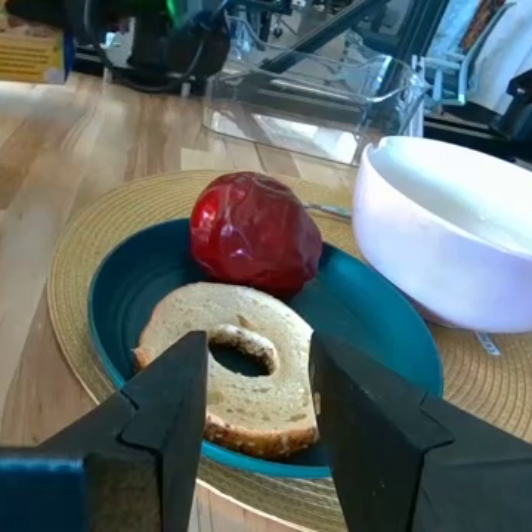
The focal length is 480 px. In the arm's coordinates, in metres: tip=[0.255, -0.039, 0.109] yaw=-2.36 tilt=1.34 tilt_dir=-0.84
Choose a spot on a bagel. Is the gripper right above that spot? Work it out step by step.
Bagel: pixel (234, 362)
Going straight down, the gripper lands: below the image
Error right in the image ≈ 0.018 m
Error up in the image ≈ 0.106 m
Image right, in the arm's axes = (cos(yaw), sin(yaw)) = (cos(-2.36), sin(-2.36)) = (-0.710, -0.704)
Image up, in the arm's axes = (-sin(yaw), cos(yaw)) = (0.704, -0.710)
Move = error right × image right + error up × image up = 0.018 × (-0.710, -0.704) + 0.106 × (0.704, -0.710) = (0.062, -0.088) m
Target = tip + move = (0.255, -0.039) + (0.062, -0.088) = (0.317, -0.127) m
Length of the move = √(0.062² + (-0.088)²) = 0.108 m
Lined up (within 0.02 m)? 0.108 ≥ 0.02, so no
